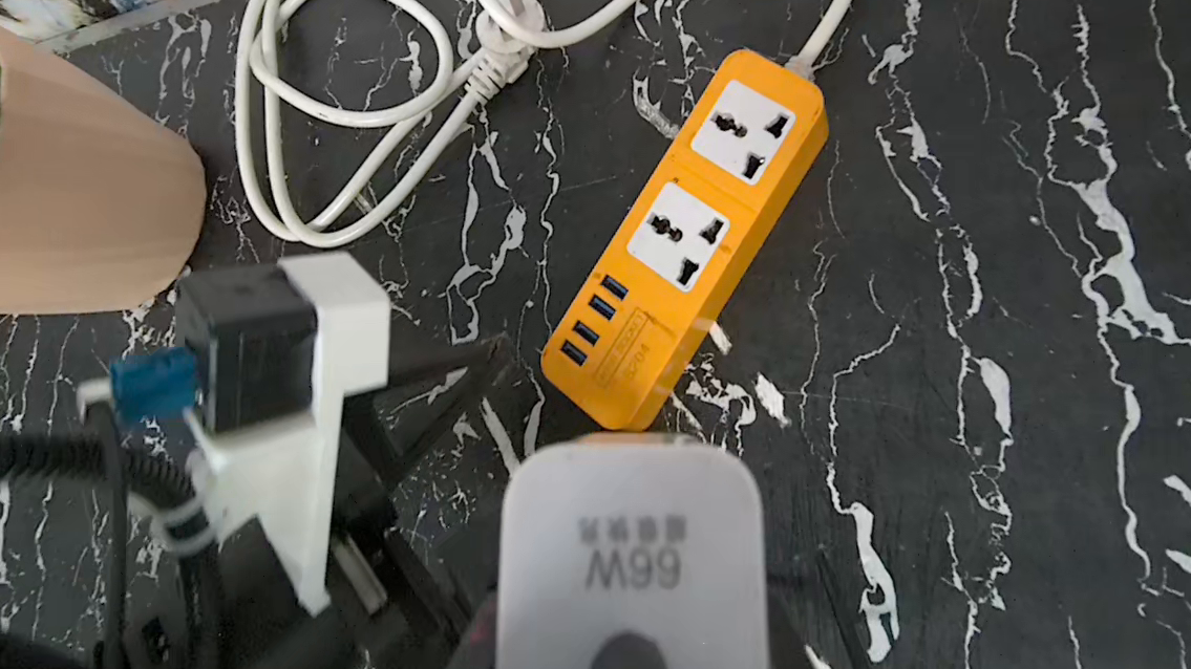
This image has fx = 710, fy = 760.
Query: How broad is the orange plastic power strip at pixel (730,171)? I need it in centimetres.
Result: 5.4 cm.
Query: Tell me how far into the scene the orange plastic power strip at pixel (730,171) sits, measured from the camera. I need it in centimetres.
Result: 29.8 cm.
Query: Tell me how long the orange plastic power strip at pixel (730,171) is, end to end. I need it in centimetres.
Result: 15.9 cm.
